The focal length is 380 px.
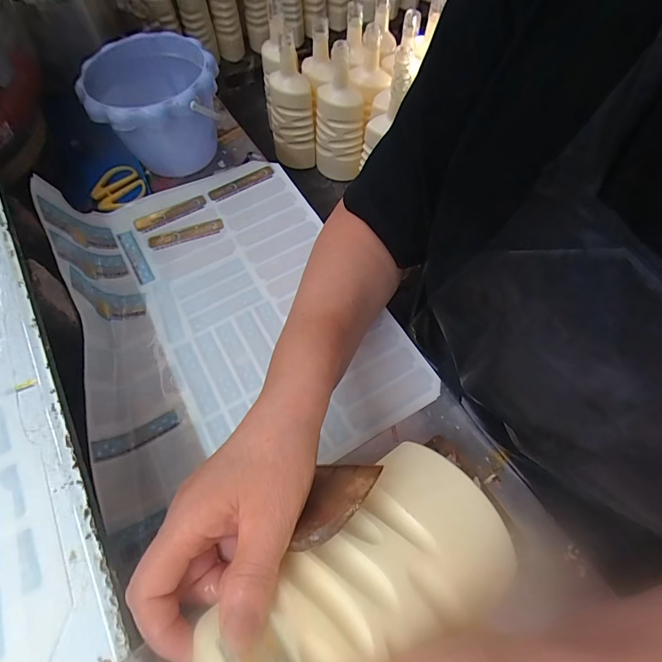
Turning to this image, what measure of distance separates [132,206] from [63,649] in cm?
44.2

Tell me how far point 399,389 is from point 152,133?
1.267 feet

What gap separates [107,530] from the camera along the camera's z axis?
0.317 metres

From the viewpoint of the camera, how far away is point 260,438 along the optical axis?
0.670 ft

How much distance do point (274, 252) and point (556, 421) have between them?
33.9 cm

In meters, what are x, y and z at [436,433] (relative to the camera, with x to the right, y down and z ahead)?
(0.102, 0.099, 0.367)

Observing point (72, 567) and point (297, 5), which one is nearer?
point (72, 567)

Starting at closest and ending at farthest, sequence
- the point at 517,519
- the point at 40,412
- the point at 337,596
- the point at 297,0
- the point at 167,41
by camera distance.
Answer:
the point at 337,596
the point at 40,412
the point at 517,519
the point at 167,41
the point at 297,0

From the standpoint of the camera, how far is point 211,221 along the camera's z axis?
1.563 ft

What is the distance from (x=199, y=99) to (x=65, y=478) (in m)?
0.385

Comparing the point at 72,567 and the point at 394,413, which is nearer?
the point at 72,567

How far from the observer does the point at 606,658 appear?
0.589 feet

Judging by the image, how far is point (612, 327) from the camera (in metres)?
0.206

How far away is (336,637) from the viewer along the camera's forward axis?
0.177 meters

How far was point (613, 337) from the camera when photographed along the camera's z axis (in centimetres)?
20.6

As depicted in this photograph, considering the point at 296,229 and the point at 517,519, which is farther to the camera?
the point at 296,229

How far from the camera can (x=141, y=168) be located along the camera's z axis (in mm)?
508

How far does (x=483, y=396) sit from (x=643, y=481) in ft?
0.325

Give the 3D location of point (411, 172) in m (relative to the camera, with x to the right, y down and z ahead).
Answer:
(0.072, -0.141, 0.338)

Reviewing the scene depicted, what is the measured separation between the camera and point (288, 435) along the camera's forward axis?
0.671 ft

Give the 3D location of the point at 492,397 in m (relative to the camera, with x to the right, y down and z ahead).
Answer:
(0.116, 0.048, 0.272)

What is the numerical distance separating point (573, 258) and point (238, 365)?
1.001 ft

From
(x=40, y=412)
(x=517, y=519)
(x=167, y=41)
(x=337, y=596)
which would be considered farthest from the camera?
(x=167, y=41)
